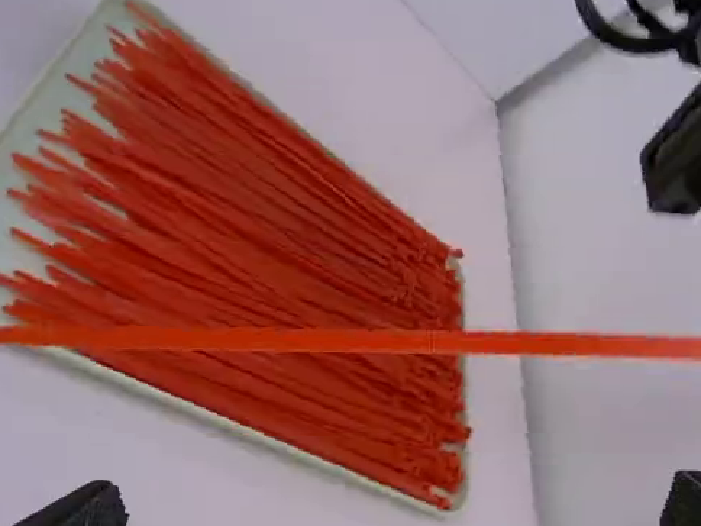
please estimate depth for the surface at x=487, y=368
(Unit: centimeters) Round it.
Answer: 55 cm, roughly.
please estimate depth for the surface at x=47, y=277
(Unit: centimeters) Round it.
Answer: 29 cm, roughly.
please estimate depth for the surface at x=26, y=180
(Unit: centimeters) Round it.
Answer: 30 cm, roughly.
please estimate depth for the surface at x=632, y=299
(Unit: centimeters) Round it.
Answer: 57 cm, roughly.
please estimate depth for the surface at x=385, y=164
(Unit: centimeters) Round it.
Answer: 57 cm, roughly.
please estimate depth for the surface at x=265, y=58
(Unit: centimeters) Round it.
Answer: 50 cm, roughly.
